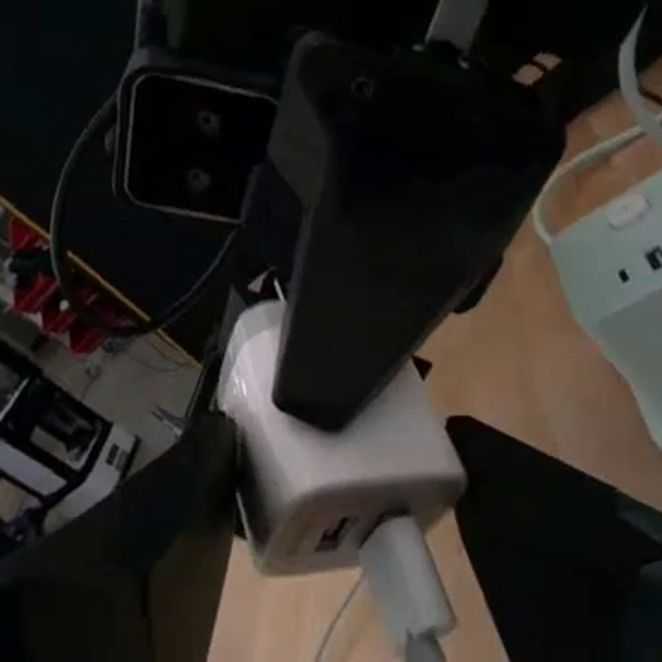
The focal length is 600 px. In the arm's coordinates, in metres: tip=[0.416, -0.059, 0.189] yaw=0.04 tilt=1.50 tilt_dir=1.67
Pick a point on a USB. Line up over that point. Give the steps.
USB: at (412, 593)
Going straight down, the gripper lands at: (336, 441)
Gap right in the image ≈ 0.001 m
Gap up in the image ≈ -0.026 m
Image right, in the arm's axes = (cos(yaw), sin(yaw)) = (cos(0.04), sin(0.04)) = (0.999, 0.040)
Image up, in the arm's axes = (-sin(yaw), cos(yaw)) = (-0.040, 0.999)
Move = gap right × image right + gap up × image up = 0.001 × (0.999, 0.040) + (-0.026) × (-0.040, 0.999) = (0.002, -0.026) m
Target = tip + move = (0.416, -0.059) + (0.002, -0.026) = (0.418, -0.085) m
Distance to move = √(0.002² + (-0.026)²) = 0.026 m
Lined up to begin with (within 0.02 m)? 0.026 ≥ 0.02, so no
